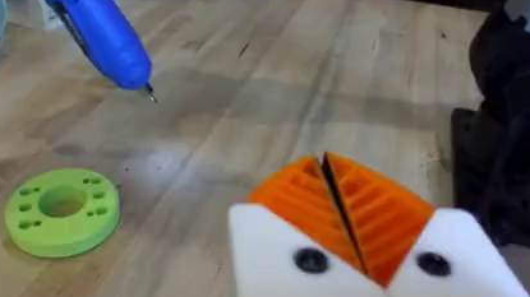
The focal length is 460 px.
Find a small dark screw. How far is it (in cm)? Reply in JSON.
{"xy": [310, 258], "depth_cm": 11.9}
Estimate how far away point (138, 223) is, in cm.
39.2
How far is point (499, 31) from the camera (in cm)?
38.8
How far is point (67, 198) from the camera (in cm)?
40.2
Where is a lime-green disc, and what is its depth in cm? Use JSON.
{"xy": [64, 204], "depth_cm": 40.1}
